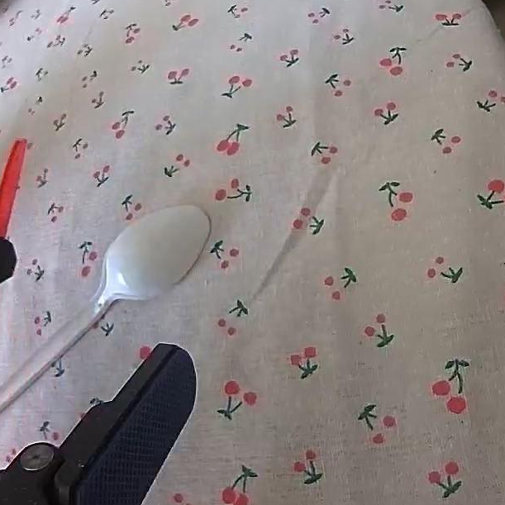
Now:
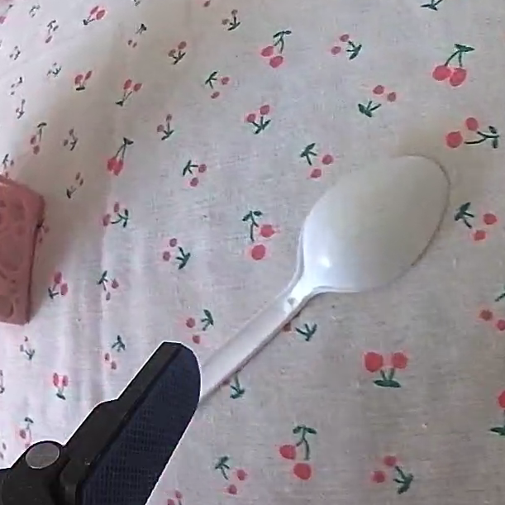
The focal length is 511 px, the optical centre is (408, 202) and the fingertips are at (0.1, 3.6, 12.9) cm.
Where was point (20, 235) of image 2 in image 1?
out of view
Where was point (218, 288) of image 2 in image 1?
[57, 295]
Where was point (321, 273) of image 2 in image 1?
[116, 286]
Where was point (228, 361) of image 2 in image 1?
[53, 348]
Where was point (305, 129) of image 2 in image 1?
[128, 184]
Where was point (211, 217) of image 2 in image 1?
[60, 244]
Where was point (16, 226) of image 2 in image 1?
out of view
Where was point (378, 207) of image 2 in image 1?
[155, 241]
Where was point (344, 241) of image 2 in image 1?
[131, 265]
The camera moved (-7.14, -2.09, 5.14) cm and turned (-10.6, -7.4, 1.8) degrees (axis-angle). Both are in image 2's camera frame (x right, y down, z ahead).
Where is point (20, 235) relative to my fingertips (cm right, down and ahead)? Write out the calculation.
Same point in image 1: out of view, so can't triangulate
Estimated depth ~ 19.1 cm
Right of the camera ~ -18.5 cm
Down from the camera ~ 1.6 cm
Offset = (right, down, depth) - fingertips = (-18.5, 1.6, 19.1) - (0.1, 3.6, 12.9) = (-18.6, -2.0, 6.2) cm
Would the fingertips close on that exact spot? no
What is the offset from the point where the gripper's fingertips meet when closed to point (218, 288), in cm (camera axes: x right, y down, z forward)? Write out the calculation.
Same point in image 1: (57, 295)
Lens distortion: too large to triangulate
Estimated depth ~ 17.3 cm
Right of the camera ~ -6.8 cm
Down from the camera ~ 3.1 cm
Offset = (right, down, depth) - fingertips = (-6.8, 3.1, 17.3) - (0.1, 3.6, 12.9) = (-6.9, -0.5, 4.4) cm
Would the fingertips close on that exact spot? no
